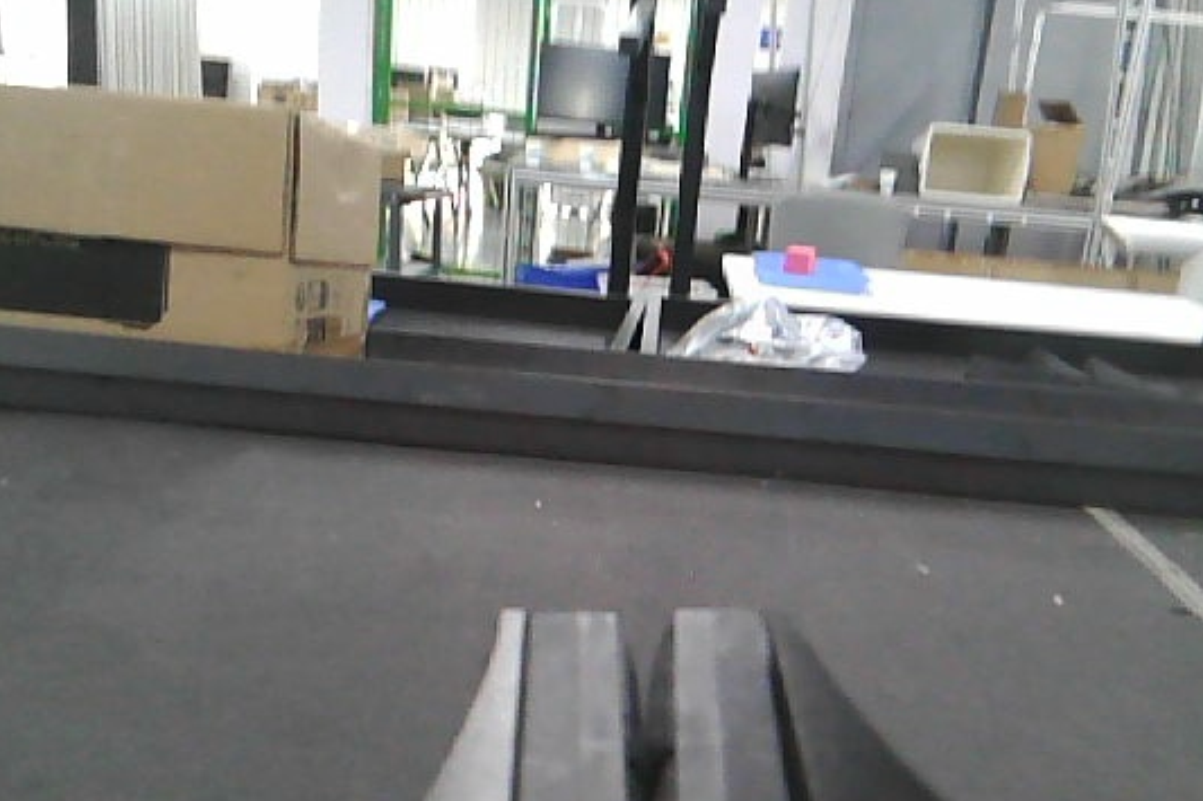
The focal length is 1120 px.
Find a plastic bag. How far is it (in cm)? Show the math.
Location: (757, 330)
Edges: (694, 325), (860, 340)
Size in the image = sqrt((860 - 694)^2 + (340 - 325)^2) = 167 px
Physical size ≈ 27.6 cm
Depth = focal length * physical size / size in the image = 1120 * 27.6 / 167 = 185.1 cm
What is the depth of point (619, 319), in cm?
206.1
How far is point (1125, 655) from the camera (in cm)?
76.8
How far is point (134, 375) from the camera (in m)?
1.03
